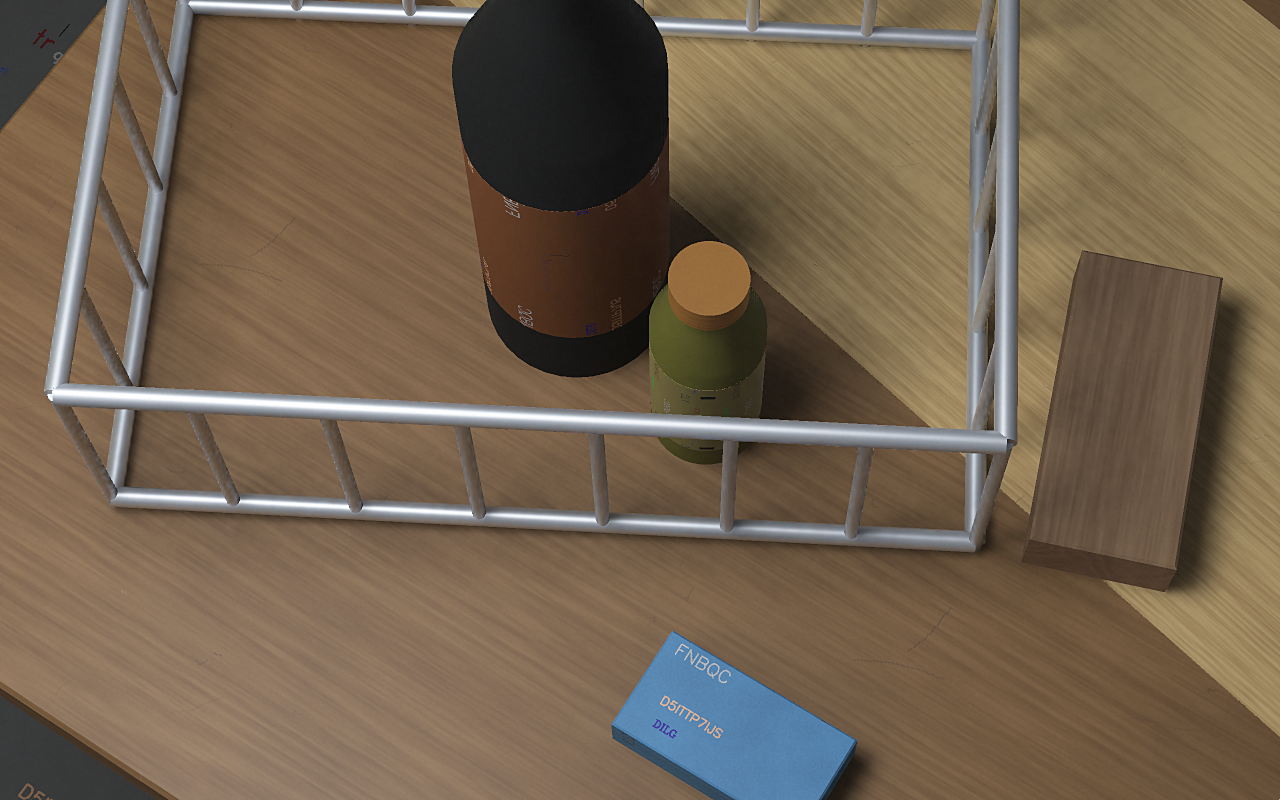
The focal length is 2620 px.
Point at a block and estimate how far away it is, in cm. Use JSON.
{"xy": [1123, 422], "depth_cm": 103.3}
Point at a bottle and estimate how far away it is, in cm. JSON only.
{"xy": [707, 345], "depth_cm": 96.5}
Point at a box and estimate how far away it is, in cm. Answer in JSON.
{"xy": [728, 730], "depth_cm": 99.5}
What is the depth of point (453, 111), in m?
1.125
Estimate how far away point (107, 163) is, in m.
1.117
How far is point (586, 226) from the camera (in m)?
0.949
